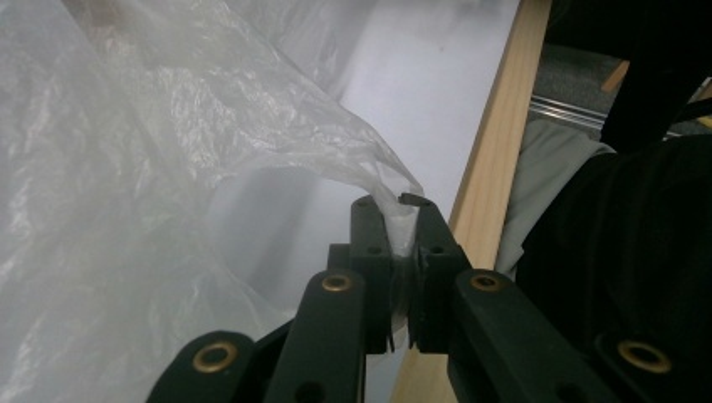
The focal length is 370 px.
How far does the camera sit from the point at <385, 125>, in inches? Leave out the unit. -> 7.5
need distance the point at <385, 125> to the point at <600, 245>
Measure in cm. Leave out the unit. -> 16.5
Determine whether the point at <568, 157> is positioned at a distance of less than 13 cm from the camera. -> no
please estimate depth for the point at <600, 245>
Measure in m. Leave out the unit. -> 0.235
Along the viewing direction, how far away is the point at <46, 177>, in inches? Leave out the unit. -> 6.6
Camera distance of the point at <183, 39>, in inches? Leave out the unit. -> 7.6
